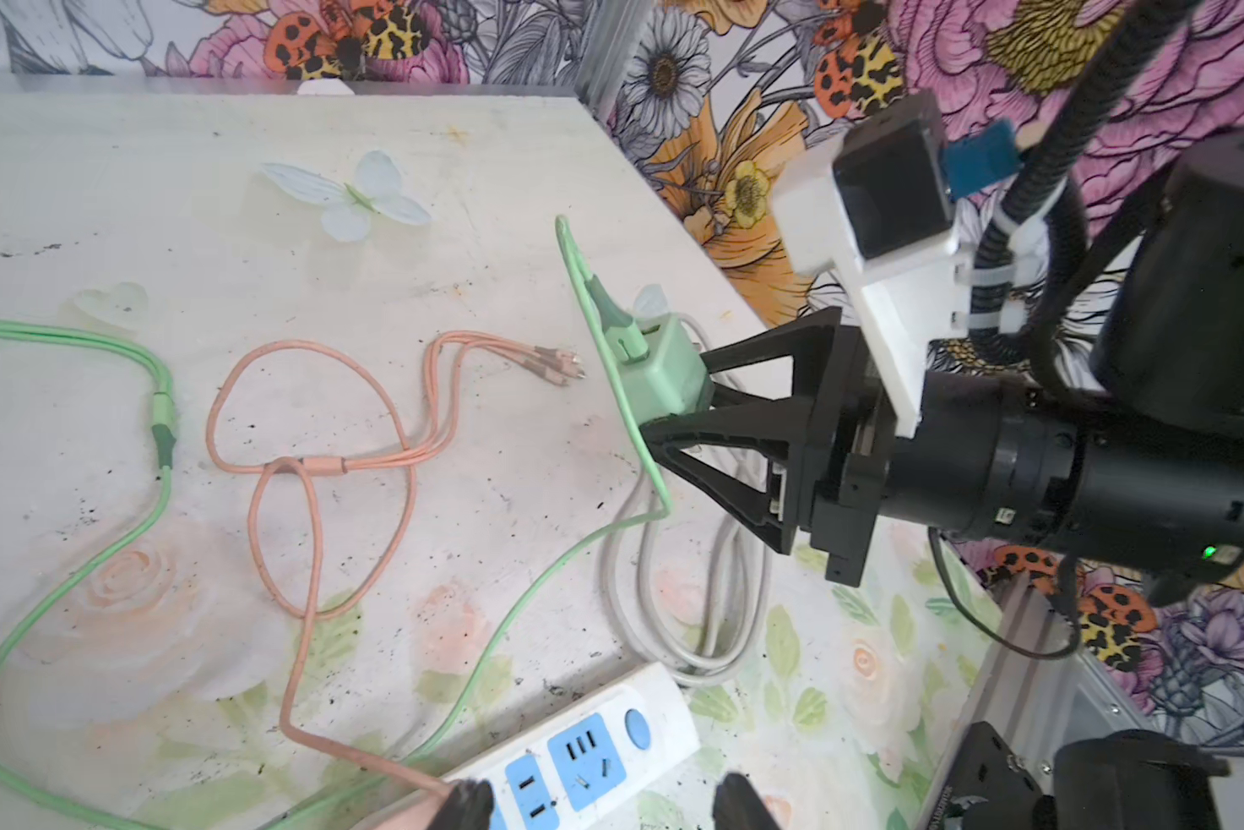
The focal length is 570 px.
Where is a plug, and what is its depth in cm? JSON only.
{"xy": [656, 373], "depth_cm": 23.9}
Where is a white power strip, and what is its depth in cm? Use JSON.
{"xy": [656, 702], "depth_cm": 31.9}
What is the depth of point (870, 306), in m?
0.175
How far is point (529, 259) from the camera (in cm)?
49.9
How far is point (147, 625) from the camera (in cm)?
26.2
